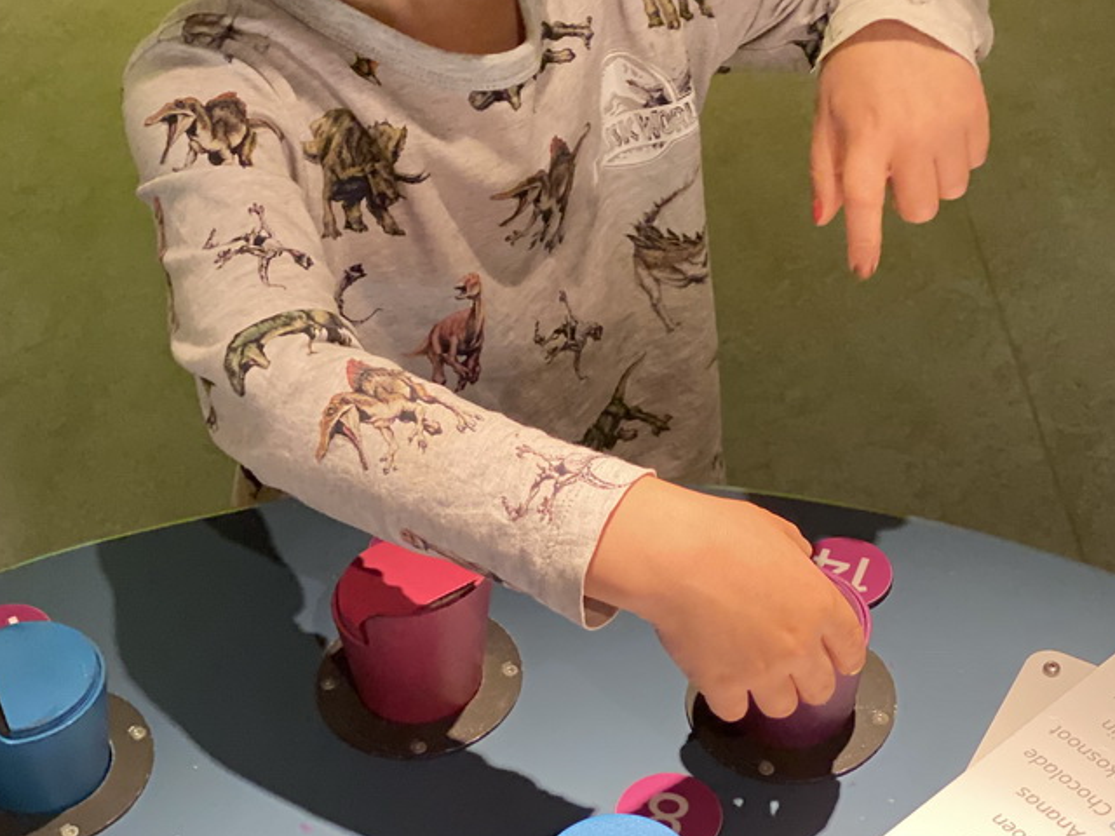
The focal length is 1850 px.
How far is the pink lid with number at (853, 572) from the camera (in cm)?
90.8
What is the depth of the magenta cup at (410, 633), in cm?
84.3
